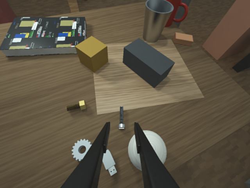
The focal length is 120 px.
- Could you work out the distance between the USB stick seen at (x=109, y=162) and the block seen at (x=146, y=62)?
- about 0.222 m
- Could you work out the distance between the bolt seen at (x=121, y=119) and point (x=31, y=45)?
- about 0.310 m
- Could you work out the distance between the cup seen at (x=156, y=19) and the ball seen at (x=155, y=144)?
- about 0.313 m
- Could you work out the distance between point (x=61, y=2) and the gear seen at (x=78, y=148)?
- about 2.704 m
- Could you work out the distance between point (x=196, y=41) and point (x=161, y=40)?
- about 1.807 m
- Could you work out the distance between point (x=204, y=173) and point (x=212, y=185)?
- about 0.085 m
